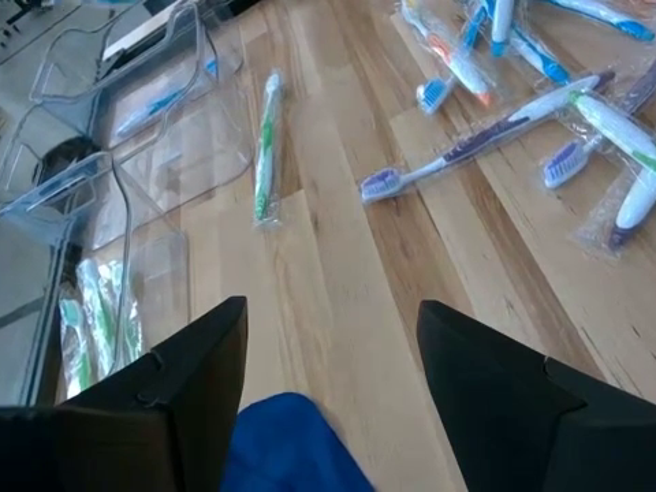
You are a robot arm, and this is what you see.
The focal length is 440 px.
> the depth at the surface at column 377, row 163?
About 363 mm from the camera.
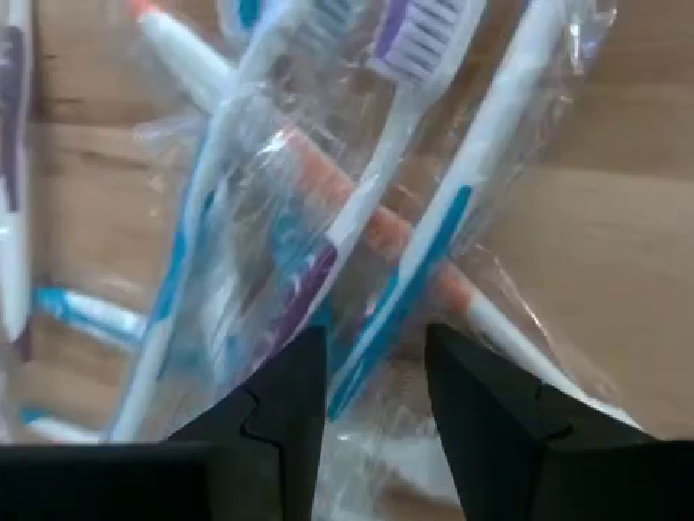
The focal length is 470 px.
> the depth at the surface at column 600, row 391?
About 101 mm from the camera.
